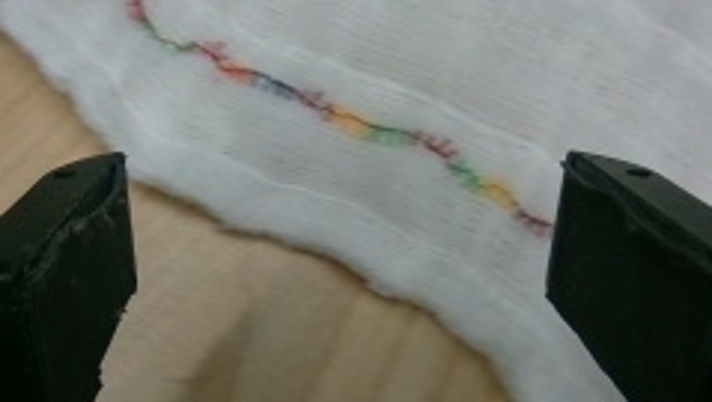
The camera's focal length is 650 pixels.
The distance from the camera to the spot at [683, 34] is 0.159 m.
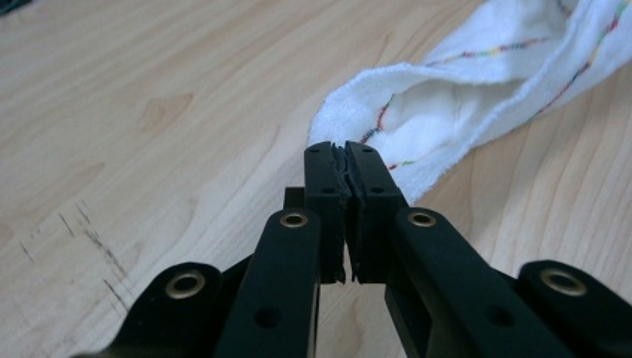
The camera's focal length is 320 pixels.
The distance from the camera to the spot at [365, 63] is 0.219 m.
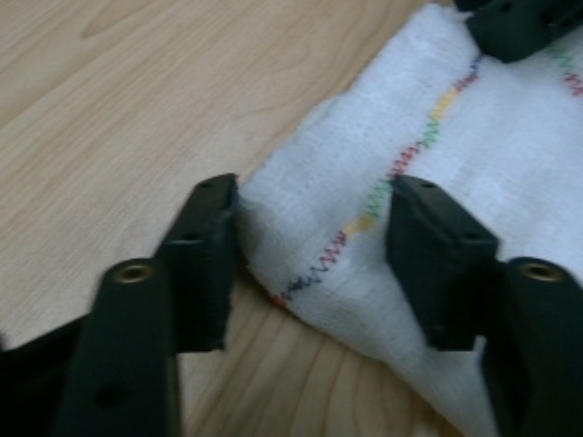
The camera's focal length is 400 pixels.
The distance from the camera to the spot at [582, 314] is 0.057 m.
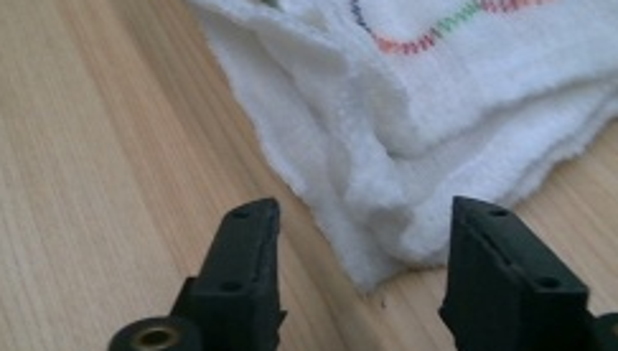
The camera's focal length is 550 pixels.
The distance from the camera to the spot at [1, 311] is 0.131 m.
